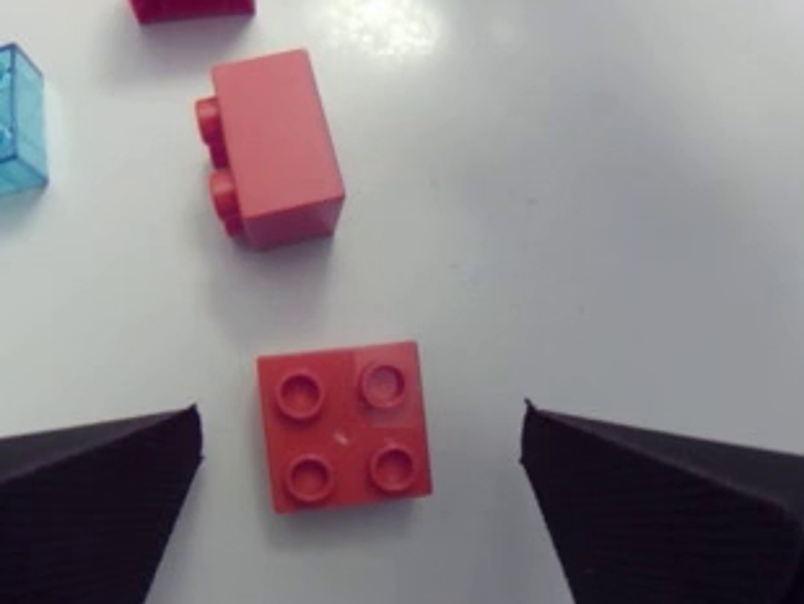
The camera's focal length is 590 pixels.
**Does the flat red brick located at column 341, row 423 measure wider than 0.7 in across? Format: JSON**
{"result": true}

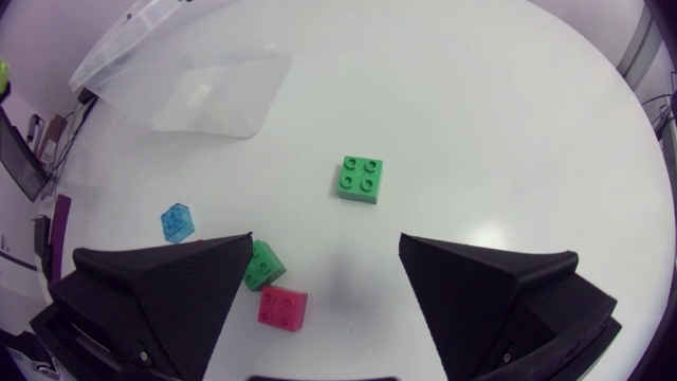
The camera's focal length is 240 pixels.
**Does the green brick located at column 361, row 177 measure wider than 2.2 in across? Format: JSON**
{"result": false}

